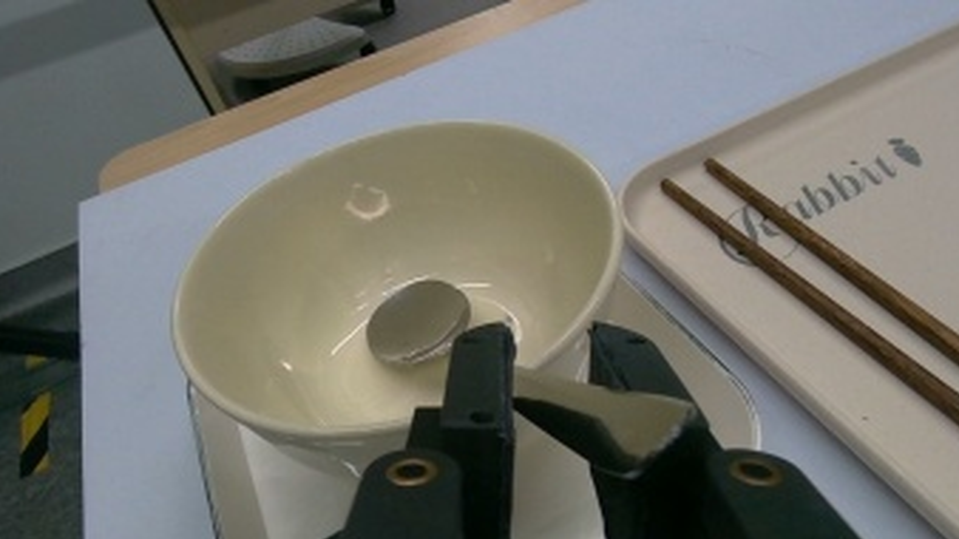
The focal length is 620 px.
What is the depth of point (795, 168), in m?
0.257
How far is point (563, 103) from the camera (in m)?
0.327
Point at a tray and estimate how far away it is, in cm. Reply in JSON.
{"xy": [920, 160], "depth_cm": 24.8}
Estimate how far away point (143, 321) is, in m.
0.269
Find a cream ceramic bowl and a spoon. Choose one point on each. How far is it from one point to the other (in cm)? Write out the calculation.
Cream ceramic bowl: at (466, 205), depth: about 21.3 cm
Spoon: at (415, 319), depth: about 20.7 cm
Difference across the image: about 4.3 cm
Depth difference = 21.3 - 20.7 = 0.6 cm
Total distance = sqrt(difference across the image^2 + depth difference^2) = sqrt(4.3^2 + 0.6^2) = 4.3 cm
